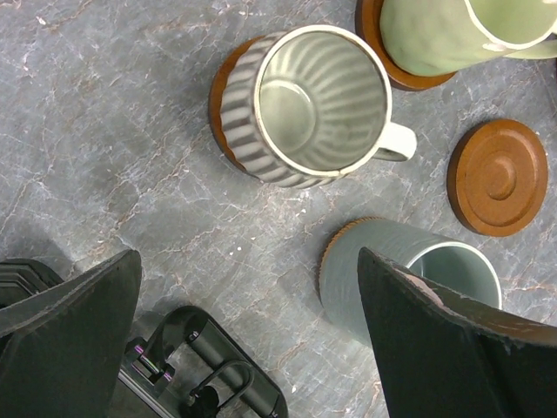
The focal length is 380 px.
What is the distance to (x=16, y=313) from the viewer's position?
81mm

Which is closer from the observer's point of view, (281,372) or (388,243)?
(388,243)

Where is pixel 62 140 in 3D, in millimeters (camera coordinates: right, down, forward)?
(-148, -47, 247)

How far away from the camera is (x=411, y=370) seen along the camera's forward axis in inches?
4.04

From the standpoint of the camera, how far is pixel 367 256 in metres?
0.139

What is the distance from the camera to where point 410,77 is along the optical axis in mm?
321

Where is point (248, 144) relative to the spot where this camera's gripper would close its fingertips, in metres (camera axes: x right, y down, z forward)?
(-0.005, -0.057, 0.071)

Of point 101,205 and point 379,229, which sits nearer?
point 101,205

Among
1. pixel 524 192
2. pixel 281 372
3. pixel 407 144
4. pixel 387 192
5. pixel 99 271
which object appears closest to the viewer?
pixel 99 271

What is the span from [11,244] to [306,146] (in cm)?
21.9

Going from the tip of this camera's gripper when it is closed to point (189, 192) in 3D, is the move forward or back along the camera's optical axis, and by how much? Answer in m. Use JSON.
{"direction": "forward", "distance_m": 0.130}

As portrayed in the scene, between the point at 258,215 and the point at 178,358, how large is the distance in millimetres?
125

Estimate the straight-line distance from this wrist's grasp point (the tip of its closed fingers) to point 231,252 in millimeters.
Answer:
147

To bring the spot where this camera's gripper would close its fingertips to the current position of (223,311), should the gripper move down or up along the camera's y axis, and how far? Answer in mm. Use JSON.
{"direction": "down", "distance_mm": 62}

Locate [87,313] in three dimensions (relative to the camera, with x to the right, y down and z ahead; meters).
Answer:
(-0.051, 0.028, 0.096)

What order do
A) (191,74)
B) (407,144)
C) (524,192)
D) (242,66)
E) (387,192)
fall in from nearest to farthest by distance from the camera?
(242,66), (407,144), (191,74), (387,192), (524,192)

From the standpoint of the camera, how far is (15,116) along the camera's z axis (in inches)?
9.31

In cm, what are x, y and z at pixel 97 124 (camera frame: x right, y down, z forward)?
(-12.6, -5.9, 25.4)

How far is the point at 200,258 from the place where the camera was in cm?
28.5

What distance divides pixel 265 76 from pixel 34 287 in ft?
0.670

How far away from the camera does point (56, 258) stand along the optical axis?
0.825 ft

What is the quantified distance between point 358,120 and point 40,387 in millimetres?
240

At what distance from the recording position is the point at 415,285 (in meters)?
0.106

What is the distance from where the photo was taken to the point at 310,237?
1.031 ft

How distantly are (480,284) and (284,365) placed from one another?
0.163 meters

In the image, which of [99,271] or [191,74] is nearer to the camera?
[99,271]

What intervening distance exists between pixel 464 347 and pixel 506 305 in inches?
14.74
